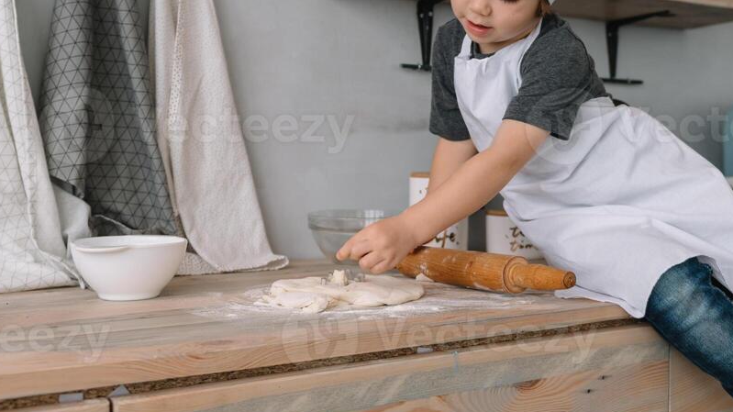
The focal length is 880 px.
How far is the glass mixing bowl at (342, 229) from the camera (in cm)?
138.3
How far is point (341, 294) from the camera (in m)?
1.049
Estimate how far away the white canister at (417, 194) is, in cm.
143.2
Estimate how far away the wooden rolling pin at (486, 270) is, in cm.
114.2
